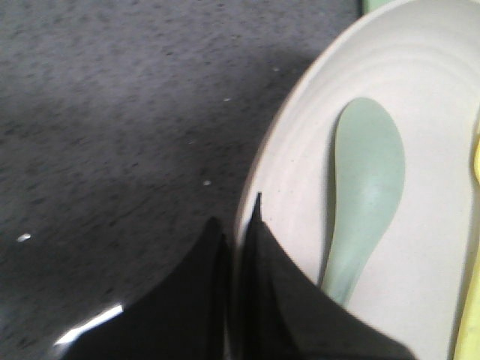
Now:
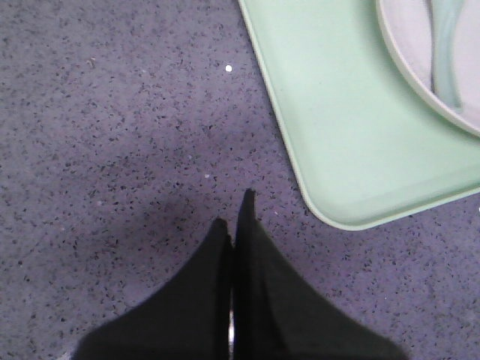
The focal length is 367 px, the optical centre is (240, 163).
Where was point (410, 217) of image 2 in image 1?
hidden
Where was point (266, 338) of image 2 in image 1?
on the gripper
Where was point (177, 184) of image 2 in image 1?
hidden
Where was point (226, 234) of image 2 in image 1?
on the gripper
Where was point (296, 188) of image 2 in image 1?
hidden
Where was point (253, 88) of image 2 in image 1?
hidden
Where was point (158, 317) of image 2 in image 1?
on the gripper
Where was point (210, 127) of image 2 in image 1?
hidden
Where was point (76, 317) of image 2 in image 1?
hidden
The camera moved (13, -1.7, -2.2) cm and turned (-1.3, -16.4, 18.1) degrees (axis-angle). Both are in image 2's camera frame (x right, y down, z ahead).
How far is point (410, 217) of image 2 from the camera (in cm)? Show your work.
Match in image 1: hidden, so can't triangulate
Estimated depth ≈ 26.7 cm
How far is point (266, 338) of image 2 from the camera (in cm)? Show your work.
Match in image 1: it moves with the camera, so can't triangulate
Estimated depth ≈ 6.5 cm
